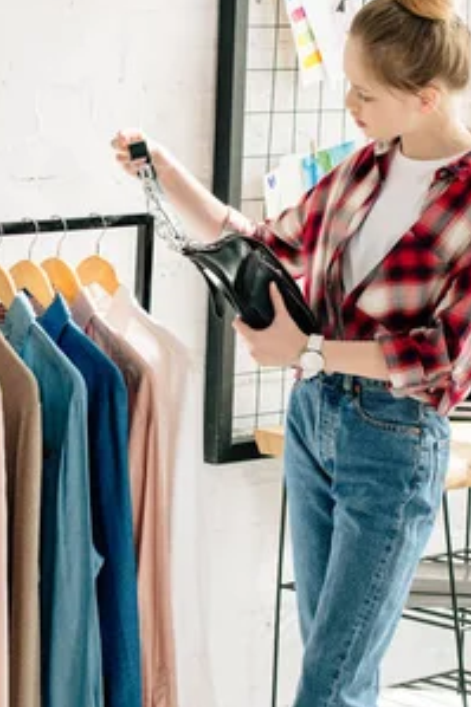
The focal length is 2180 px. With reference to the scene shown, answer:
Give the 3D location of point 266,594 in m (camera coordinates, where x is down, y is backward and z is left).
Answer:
(0.44, -3.95, -0.06)

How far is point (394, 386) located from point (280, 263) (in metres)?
0.28

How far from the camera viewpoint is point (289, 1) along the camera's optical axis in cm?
378

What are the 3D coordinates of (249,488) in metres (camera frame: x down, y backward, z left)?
(0.24, -3.90, -0.03)

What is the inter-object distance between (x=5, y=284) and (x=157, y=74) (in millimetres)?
617

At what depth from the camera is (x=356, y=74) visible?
10.0 feet

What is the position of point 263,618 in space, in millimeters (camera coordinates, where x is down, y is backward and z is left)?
(481, -3955, -52)

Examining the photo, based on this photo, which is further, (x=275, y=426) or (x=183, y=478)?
(x=275, y=426)

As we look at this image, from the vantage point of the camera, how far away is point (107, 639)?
3104 mm

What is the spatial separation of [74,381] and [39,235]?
490 mm

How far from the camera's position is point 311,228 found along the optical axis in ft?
10.6

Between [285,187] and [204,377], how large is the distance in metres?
0.36

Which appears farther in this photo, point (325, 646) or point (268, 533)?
point (268, 533)

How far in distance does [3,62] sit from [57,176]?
0.21 meters

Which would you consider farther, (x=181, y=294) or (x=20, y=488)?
(x=181, y=294)

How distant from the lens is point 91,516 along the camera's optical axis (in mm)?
3061

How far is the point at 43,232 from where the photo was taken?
318 centimetres

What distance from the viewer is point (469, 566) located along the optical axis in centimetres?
393

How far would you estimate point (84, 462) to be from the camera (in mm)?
3019

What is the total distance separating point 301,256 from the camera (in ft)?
10.7

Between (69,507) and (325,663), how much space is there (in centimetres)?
42
